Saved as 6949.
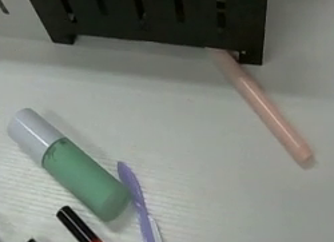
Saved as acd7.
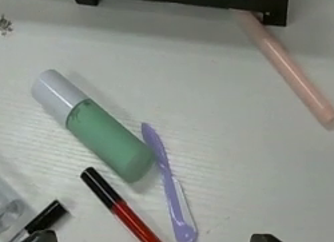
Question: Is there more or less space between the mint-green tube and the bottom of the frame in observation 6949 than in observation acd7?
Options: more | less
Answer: less

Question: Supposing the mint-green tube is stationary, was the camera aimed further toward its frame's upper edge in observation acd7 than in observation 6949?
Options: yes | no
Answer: no

